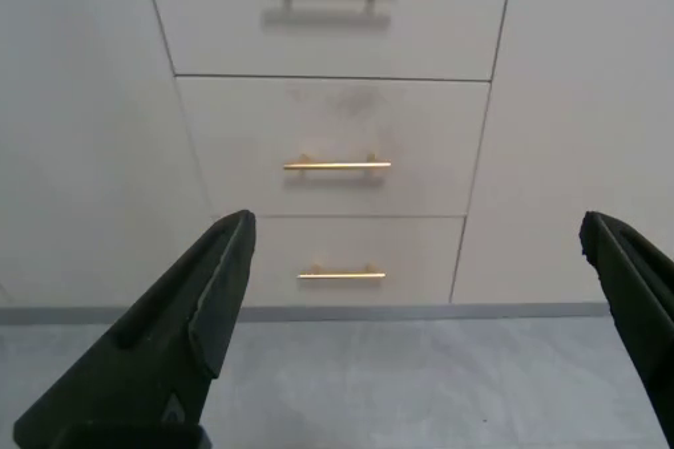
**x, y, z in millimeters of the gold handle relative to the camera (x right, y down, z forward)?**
(-140, 83, 823)

